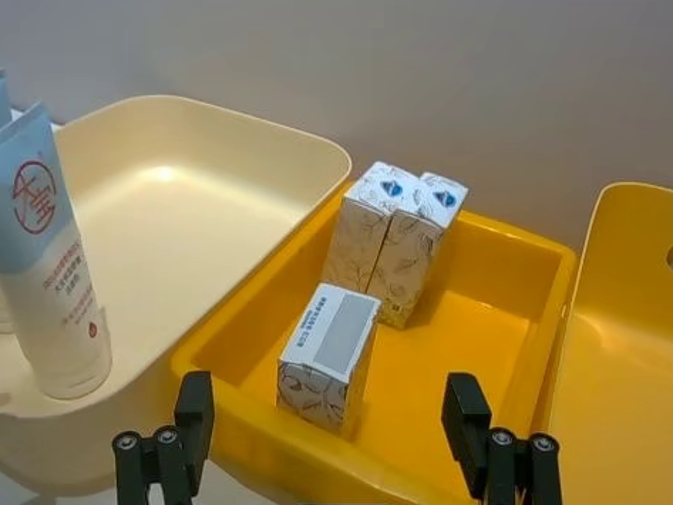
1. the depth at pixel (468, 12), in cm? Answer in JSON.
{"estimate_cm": 39.8}
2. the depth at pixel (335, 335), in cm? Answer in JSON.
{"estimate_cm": 27.0}
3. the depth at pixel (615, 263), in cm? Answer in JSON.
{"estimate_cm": 42.6}
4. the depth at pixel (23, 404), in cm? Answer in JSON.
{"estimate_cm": 33.6}
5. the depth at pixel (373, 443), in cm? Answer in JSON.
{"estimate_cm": 34.5}
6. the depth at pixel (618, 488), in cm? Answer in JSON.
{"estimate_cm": 34.2}
